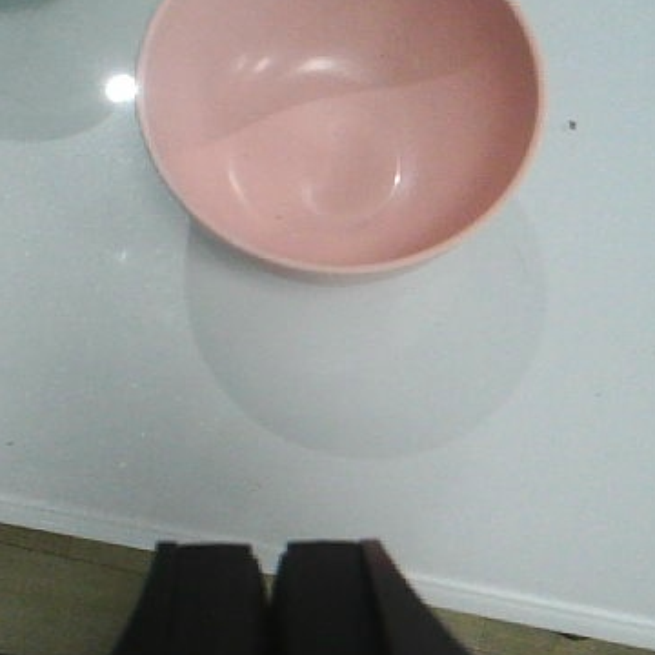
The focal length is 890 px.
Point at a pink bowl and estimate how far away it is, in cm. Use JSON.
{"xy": [337, 106], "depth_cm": 34.1}
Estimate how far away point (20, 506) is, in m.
0.31
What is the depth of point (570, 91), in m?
0.36
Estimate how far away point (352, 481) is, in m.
0.31
